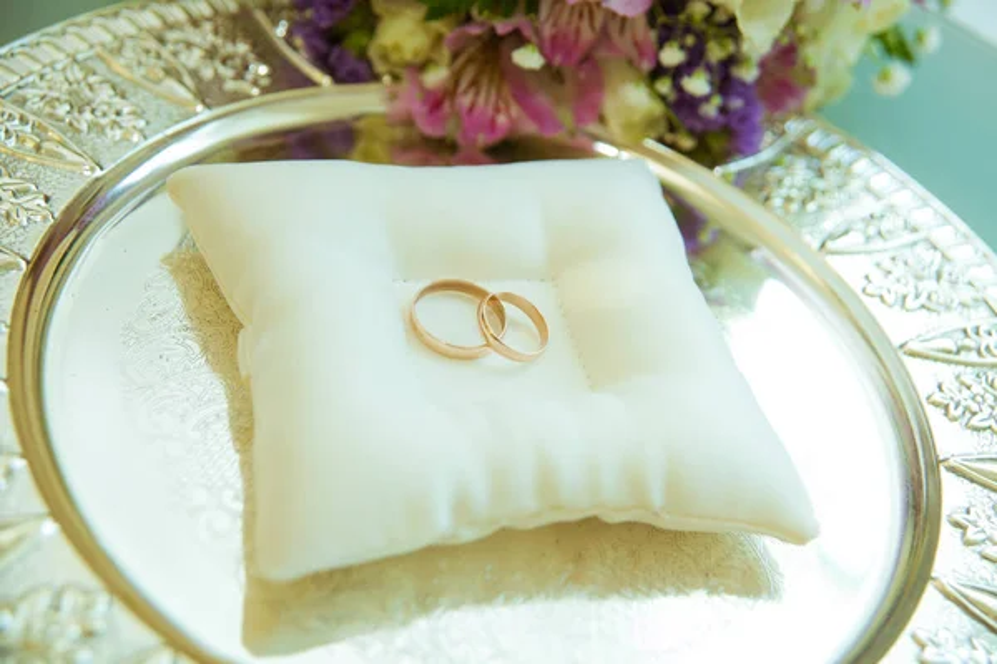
camera-to-pink flower seen at (482,88) distance: 407 millimetres.
required jaw opening for the pink flower seen at (482,88): 44 millimetres.
the pair of gold rings real-world length: 34 millimetres.
d(the pink flower seen at (482,88), the pair of gold rings seen at (484,322)): 94 millimetres.
